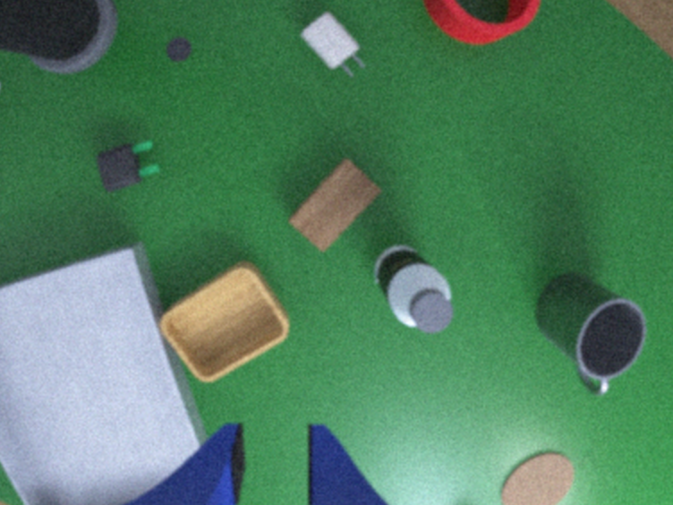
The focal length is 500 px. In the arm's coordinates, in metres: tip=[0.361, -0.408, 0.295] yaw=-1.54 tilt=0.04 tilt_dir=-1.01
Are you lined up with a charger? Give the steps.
Charger: pixel (332, 42)
Where the gripper would land: (287, 239)
Gap right in the image ≈ 0.035 m
Gap up in the image ≈ 0.174 m
Image right, in the arm's axes = (cos(yaw), sin(yaw)) = (cos(-1.54), sin(-1.54)) = (0.031, -1.000)
Image up, in the arm's axes = (-sin(yaw), cos(yaw)) = (1.000, 0.031)
Move = gap right * image right + gap up * image up = 0.035 * (0.031, -1.000) + 0.174 * (1.000, 0.031) = (0.175, -0.030) m
Target = tip + move = (0.361, -0.408) + (0.175, -0.030) = (0.536, -0.438) m
Length of the move = sqrt(0.175^2 + (-0.030)^2) = 0.178 m
Lined up (within 0.02 m)? 0.178 >= 0.02, so no
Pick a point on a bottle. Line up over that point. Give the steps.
Bottle: pixel (414, 289)
Where the gripper would land: (287, 239)
Gap right in the image ≈ 0.094 m
Gap up in the image ≈ -0.017 m
Image right, in the arm's axes = (cos(yaw), sin(yaw)) = (cos(-1.54), sin(-1.54)) = (0.031, -1.000)
Image up, in the arm's axes = (-sin(yaw), cos(yaw)) = (1.000, 0.031)
Move = gap right * image right + gap up * image up = 0.094 * (0.031, -1.000) + (-0.017) * (1.000, 0.031) = (-0.014, -0.095) m
Target = tip + move = (0.361, -0.408) + (-0.014, -0.095) = (0.347, -0.503) m
Length of the move = sqrt((-0.014)^2 + (-0.095)^2) = 0.096 m
Lined up to begin with (within 0.02 m)? 0.096 >= 0.02, so no
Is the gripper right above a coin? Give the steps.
Coin: pixel (179, 49)
Where the gripper would land: (287, 239)
Gap right in the image ≈ -0.096 m
Gap up in the image ≈ 0.175 m
Image right, in the arm's axes = (cos(yaw), sin(yaw)) = (cos(-1.54), sin(-1.54)) = (0.031, -1.000)
Image up, in the arm's axes = (-sin(yaw), cos(yaw)) = (1.000, 0.031)
Move = gap right * image right + gap up * image up = -0.096 * (0.031, -1.000) + 0.175 * (1.000, 0.031) = (0.172, 0.101) m
Target = tip + move = (0.361, -0.408) + (0.172, 0.101) = (0.533, -0.307) m
Length of the move = sqrt(0.172^2 + 0.101^2) = 0.199 m
Lined up (within 0.02 m)? 0.199 >= 0.02, so no
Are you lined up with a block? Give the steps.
Block: pixel (333, 205)
Where the gripper would land: (287, 239)
Gap right in the image ≈ 0.039 m
Gap up in the image ≈ 0.035 m
Image right, in the arm's axes = (cos(yaw), sin(yaw)) = (cos(-1.54), sin(-1.54)) = (0.031, -1.000)
Image up, in the arm's axes = (-sin(yaw), cos(yaw)) = (1.000, 0.031)
Move = gap right * image right + gap up * image up = 0.039 * (0.031, -1.000) + 0.035 * (1.000, 0.031) = (0.036, -0.038) m
Target = tip + move = (0.361, -0.408) + (0.036, -0.038) = (0.397, -0.446) m
Length of the move = sqrt(0.036^2 + (-0.038)^2) = 0.052 m
Lined up (within 0.02 m)? 0.052 >= 0.02, so no
